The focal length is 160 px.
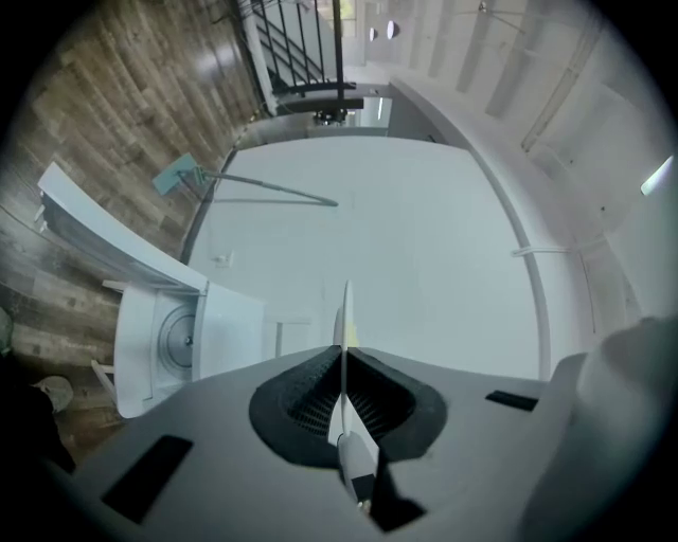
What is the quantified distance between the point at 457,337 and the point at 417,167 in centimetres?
98.5

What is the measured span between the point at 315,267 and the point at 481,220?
97.3 cm

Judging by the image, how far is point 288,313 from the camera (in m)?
0.63

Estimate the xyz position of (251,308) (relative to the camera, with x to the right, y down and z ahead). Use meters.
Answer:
(-0.279, 0.129, 0.463)

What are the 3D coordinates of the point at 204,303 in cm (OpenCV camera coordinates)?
(-30.0, 7.9, 29.0)

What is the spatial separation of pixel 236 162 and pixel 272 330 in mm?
1267

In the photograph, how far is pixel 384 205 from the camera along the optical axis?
2.530 ft

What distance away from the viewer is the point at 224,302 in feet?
1.14

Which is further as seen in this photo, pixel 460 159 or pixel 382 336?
pixel 460 159

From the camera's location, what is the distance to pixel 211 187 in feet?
3.04

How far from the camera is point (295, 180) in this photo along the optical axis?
85.5cm

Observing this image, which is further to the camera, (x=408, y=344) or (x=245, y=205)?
(x=245, y=205)

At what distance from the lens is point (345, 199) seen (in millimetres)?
787

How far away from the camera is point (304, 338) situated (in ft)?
1.93

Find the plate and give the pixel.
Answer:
(346, 308)

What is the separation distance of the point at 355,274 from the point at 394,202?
1.451 ft

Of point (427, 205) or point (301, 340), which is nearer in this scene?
point (301, 340)

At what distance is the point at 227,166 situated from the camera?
1.02 metres
